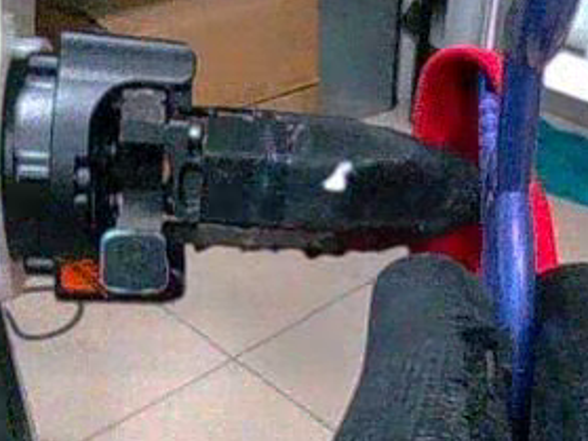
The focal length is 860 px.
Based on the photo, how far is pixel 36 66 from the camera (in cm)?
18.2

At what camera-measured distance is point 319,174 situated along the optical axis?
0.172m

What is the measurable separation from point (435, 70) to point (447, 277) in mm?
100

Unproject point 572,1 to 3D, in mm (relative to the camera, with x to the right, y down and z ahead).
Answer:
(23, -19, 70)

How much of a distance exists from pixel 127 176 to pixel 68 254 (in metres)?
0.020

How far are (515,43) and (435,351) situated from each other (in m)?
0.029

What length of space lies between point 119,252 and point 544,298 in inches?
4.41

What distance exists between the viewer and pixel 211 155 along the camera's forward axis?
17.5 cm

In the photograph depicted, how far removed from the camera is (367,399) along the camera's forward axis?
0.070 meters

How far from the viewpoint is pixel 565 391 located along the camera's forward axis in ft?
0.224

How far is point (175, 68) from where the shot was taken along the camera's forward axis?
183 mm

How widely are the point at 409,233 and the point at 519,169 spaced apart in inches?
3.58

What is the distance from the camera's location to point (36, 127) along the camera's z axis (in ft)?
0.580

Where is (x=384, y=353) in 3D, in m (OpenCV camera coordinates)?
(0.008, 0.012, 0.075)

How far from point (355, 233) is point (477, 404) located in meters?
0.111

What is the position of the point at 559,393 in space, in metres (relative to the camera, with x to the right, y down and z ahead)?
(0.022, 0.015, 0.069)

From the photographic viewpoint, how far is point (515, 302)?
84mm

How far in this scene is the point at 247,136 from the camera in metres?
0.174
